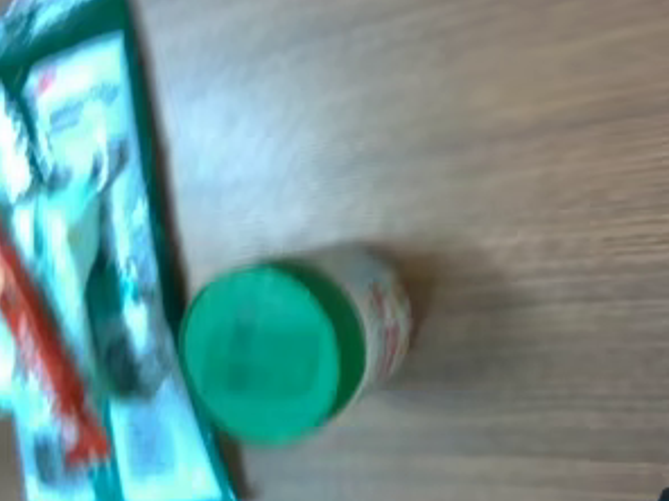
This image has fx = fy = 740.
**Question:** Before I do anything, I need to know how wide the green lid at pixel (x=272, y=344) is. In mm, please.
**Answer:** ~68 mm

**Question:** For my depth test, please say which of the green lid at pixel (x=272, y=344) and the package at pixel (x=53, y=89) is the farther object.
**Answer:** the package

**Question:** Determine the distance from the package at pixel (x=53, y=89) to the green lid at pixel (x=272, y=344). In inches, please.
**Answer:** ~8.1 in

